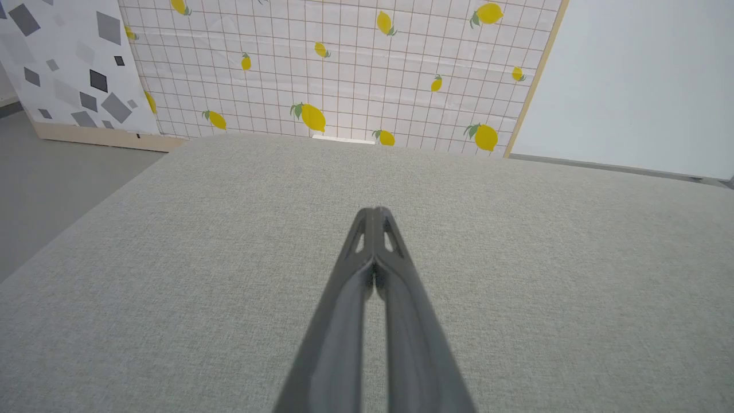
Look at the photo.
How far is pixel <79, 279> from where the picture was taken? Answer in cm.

22.8 centimetres.

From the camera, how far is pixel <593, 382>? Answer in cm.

18.8 centimetres.

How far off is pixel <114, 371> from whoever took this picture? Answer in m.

0.179 metres.

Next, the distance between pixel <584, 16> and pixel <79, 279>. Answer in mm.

1326 millimetres.

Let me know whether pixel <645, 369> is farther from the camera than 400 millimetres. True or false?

False.

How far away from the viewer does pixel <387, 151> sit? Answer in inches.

17.6 inches.

